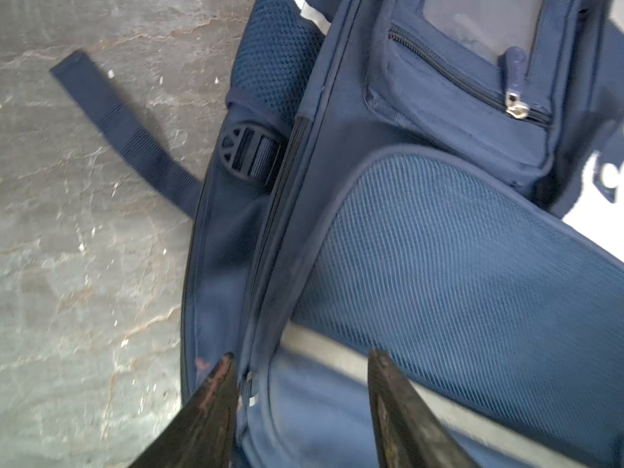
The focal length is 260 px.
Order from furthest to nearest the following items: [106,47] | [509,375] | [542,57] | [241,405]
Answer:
[106,47] > [542,57] > [509,375] > [241,405]

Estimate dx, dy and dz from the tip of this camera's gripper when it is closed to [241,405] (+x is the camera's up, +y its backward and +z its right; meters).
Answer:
(-0.024, -0.023, -0.028)

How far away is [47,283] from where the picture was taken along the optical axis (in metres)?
0.177

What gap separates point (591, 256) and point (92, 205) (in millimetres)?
306

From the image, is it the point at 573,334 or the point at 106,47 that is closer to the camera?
the point at 573,334

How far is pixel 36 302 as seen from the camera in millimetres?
175

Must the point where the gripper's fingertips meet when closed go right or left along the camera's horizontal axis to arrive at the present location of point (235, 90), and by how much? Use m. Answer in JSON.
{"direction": "left", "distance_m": 0.038}

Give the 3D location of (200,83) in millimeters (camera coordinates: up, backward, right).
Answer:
(110, -197, -87)

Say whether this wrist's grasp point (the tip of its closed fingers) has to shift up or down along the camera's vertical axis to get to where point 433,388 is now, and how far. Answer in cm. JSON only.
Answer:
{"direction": "down", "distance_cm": 2.0}

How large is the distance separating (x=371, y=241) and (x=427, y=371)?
0.207 ft

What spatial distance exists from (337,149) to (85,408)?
0.772ft

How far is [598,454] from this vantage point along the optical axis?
0.507 feet

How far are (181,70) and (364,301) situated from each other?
0.205 meters

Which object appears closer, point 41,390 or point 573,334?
point 573,334

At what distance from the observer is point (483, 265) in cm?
12.8

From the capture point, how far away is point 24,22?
6.76 inches

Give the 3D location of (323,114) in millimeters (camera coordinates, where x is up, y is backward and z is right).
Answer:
(54, -125, 6)

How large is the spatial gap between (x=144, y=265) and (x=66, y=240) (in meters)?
0.053

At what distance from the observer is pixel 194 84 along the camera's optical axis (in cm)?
19.6

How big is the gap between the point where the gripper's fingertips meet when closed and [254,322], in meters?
0.036

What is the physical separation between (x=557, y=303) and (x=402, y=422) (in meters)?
0.133

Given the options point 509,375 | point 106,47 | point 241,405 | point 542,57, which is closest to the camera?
point 241,405

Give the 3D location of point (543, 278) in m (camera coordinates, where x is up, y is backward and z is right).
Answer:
(-0.021, -0.137, 0.117)

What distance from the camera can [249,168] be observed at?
5.67 inches

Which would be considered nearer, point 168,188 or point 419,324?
point 419,324

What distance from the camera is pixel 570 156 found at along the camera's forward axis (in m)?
0.145

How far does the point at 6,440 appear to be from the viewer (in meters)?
0.172
